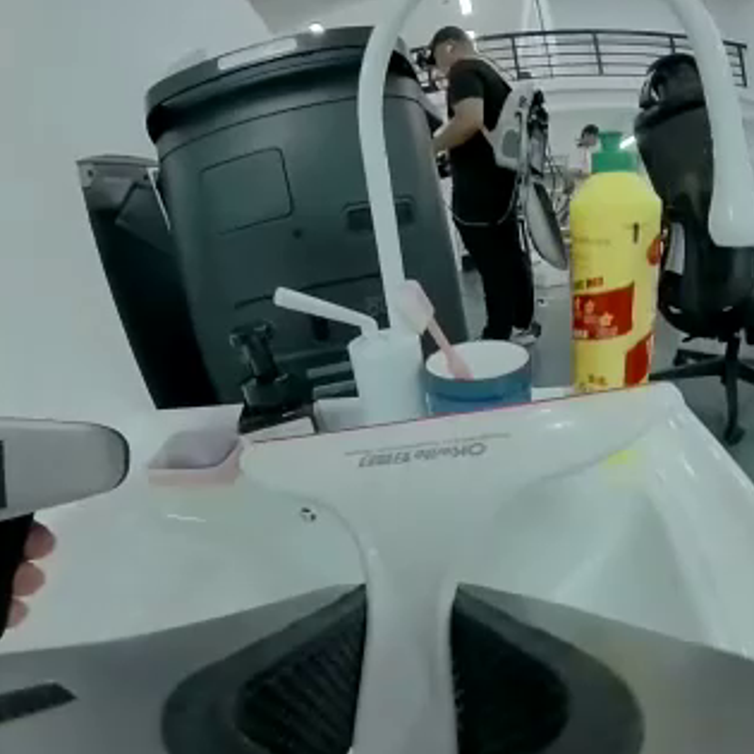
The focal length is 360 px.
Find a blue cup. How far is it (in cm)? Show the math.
Position in the image: (503, 367)
Opposite edges: (424, 382), (529, 369)
Span in pixels = √((529 − 424)² + (382 − 369)²) = 106 px
Real span ≈ 7.0 cm
Distance = focal length × real span / span in pixels = 360 × 7.0 / 106 = 23.8 cm
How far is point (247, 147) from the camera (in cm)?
51.2
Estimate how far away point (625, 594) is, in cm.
22.4
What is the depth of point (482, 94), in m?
1.281
